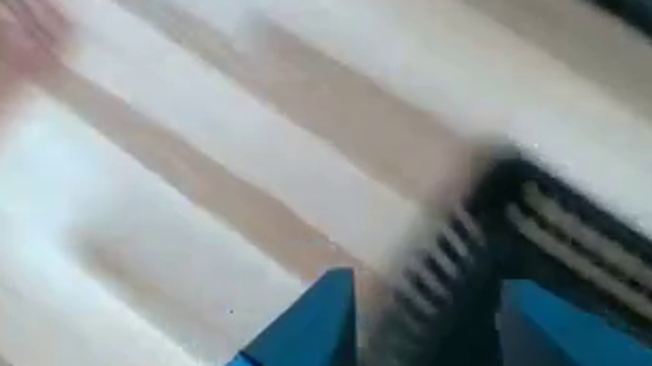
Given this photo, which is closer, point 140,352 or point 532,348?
point 532,348

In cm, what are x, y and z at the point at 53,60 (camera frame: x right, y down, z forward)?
(-10.4, -4.7, 27.2)

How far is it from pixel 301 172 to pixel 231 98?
0.128ft

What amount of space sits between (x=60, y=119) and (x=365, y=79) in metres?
0.116

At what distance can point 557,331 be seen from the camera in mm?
83

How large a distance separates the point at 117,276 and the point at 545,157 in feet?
0.522

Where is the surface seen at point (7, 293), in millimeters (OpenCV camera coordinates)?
(-116, 40, 260)

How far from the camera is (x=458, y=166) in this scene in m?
0.243

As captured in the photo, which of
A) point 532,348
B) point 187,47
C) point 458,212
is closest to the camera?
point 532,348

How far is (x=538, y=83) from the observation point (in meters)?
0.244

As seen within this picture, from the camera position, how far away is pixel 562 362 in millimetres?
78

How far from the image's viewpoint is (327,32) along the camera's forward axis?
25.8cm

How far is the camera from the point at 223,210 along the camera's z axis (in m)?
0.253

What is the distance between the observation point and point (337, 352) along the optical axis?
78mm

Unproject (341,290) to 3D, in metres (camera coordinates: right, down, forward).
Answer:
(0.002, 0.015, 0.097)

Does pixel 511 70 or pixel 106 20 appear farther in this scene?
pixel 106 20

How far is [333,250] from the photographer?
9.65 inches

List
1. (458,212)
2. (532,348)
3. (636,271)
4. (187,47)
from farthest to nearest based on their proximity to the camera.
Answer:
(187,47) → (458,212) → (636,271) → (532,348)

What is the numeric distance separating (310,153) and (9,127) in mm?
116

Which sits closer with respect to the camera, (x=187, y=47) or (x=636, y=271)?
(x=636, y=271)

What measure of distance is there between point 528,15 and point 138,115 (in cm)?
14.9

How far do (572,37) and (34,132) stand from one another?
20.4 centimetres

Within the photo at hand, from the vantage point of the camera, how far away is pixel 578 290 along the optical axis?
0.225 m
